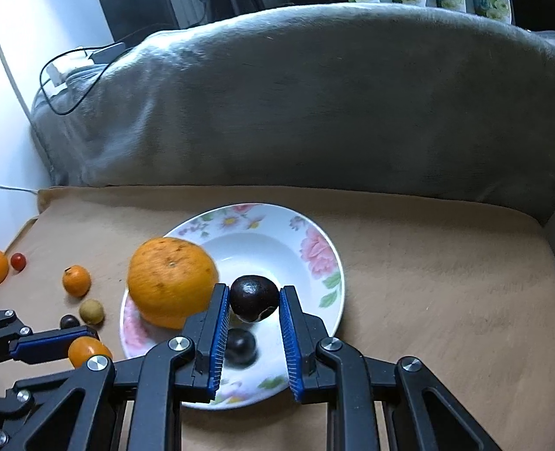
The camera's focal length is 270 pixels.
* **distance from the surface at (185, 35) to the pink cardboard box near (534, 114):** Not visible
* **large orange position in the image:** (172, 286)
